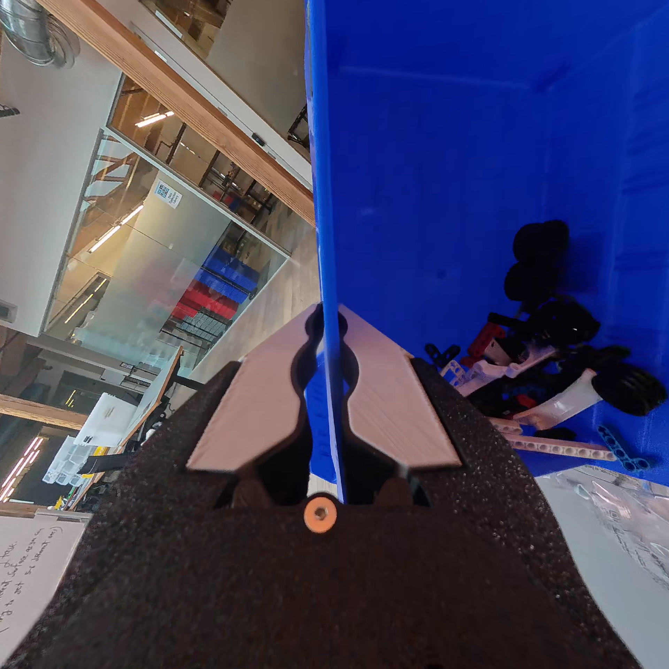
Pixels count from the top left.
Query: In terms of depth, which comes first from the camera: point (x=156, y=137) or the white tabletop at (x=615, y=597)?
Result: white tabletop at (x=615, y=597)
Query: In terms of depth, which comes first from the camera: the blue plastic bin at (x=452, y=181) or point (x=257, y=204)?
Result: blue plastic bin at (x=452, y=181)
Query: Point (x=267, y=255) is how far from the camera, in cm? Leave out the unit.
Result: 458.1
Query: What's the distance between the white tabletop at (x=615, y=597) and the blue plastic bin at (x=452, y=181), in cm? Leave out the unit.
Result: 43.1
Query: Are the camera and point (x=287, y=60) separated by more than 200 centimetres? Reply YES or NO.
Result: YES
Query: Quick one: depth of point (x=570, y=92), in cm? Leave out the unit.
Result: 18.4
